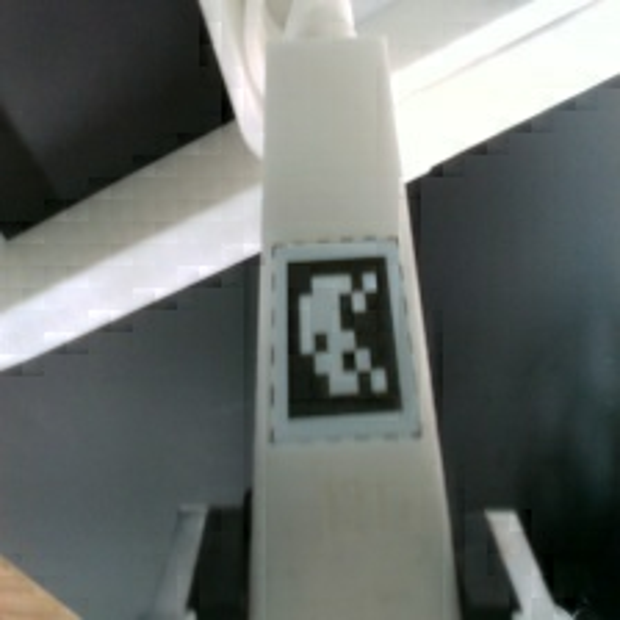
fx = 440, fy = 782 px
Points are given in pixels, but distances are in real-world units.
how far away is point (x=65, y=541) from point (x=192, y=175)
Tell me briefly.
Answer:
Roughly 27.2cm.
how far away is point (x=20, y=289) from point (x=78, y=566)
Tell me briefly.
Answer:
Roughly 24.0cm.
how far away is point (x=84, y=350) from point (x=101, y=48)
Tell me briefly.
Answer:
Roughly 12.2cm.
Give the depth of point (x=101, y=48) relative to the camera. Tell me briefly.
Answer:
Looks like 17.8cm.
